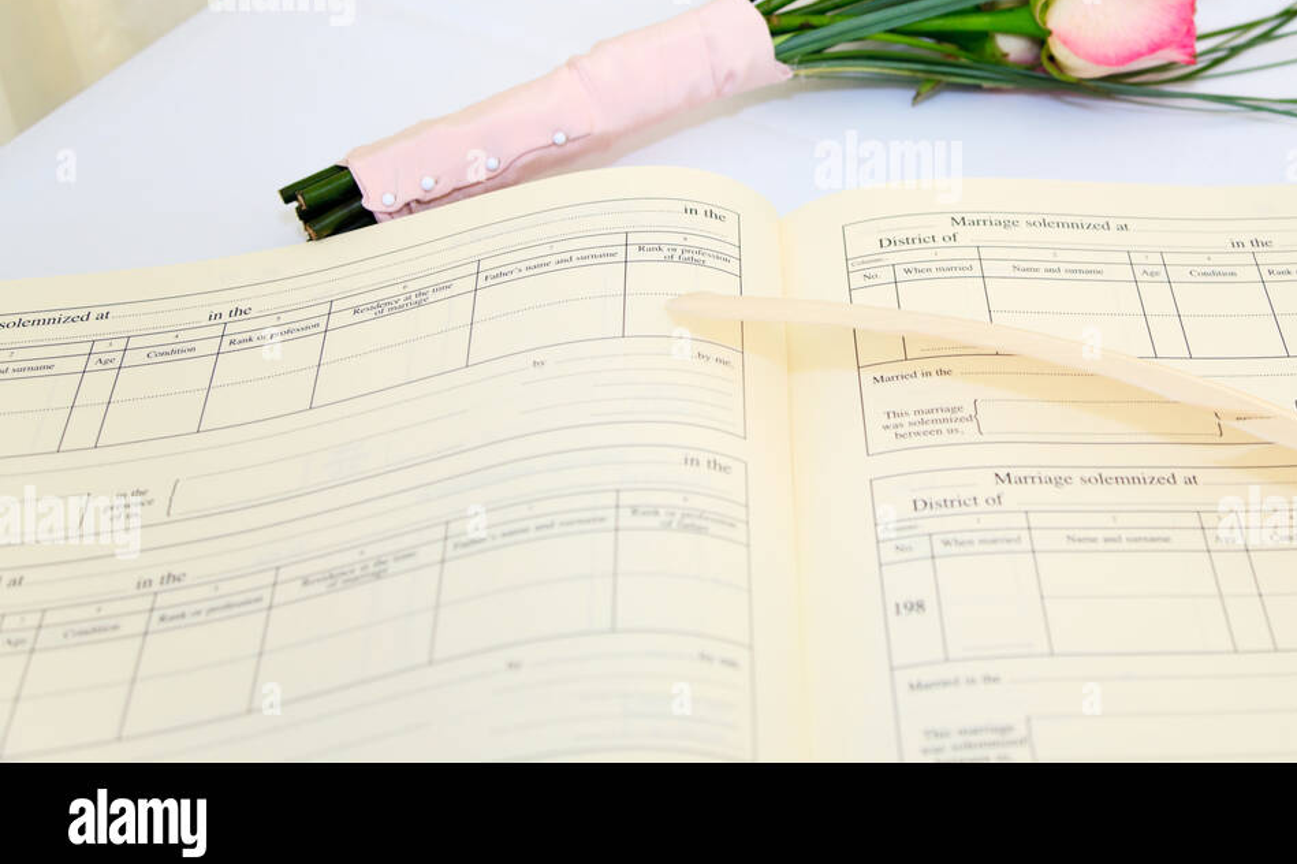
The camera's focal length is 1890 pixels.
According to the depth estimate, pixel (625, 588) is 41.1 cm from the camera.
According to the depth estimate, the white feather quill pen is 44.2 cm from the camera.
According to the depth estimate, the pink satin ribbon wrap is 51.1 cm from the camera.
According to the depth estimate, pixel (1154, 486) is 44.1 cm from the camera.
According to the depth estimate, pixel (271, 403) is 45.8 cm from the camera.
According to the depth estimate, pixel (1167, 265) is 48.8 cm from the camera.
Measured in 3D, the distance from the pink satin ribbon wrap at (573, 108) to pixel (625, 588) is 15.2 cm.
